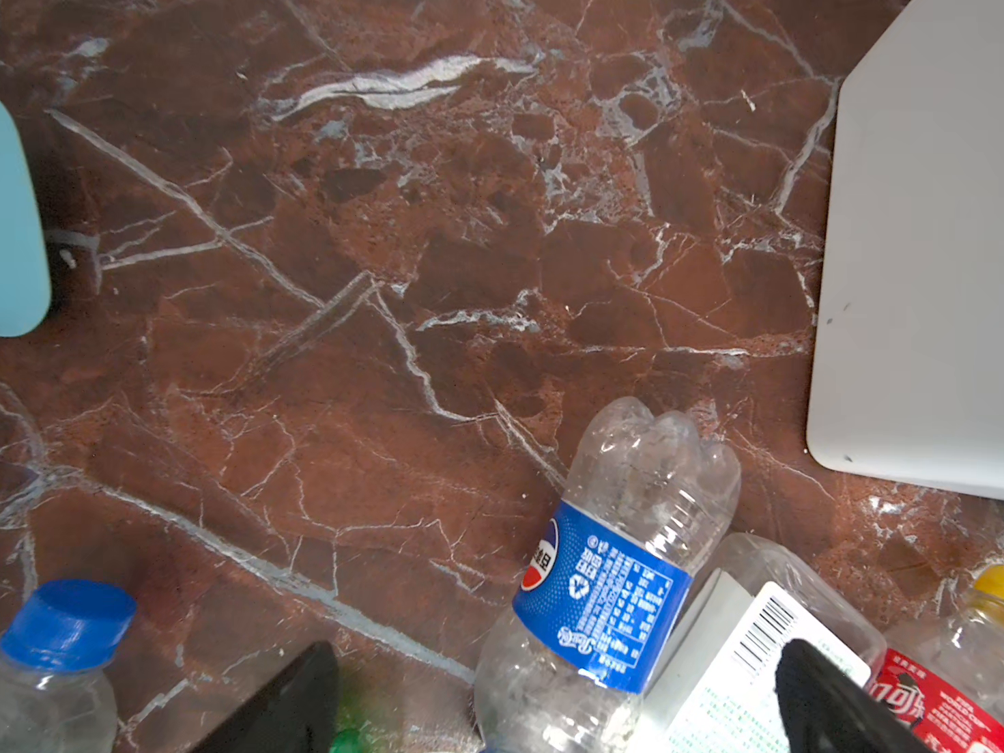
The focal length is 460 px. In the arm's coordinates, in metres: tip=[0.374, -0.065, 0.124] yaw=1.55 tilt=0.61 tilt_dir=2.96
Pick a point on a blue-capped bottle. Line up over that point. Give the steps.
Blue-capped bottle: pixel (637, 527)
Where the gripper would land: (533, 590)
Gap right in the image ≈ 0.035 m
Gap up in the image ≈ 0.022 m
Image right, in the arm's axes = (cos(yaw), sin(yaw)) = (cos(1.55), sin(1.55)) = (0.021, 1.000)
Image up, in the arm's axes = (-sin(yaw), cos(yaw)) = (-1.000, 0.021)
Move = gap right · image right + gap up · image up = 0.035 · (0.021, 1.000) + 0.022 · (-1.000, 0.021) = (-0.021, 0.035) m
Target = tip + move = (0.374, -0.065) + (-0.021, 0.035) = (0.353, -0.030) m
Distance to move = √((-0.021)² + 0.035²) = 0.041 m
Lined up to begin with (within 0.02 m)? 0.041 ≥ 0.02, so no
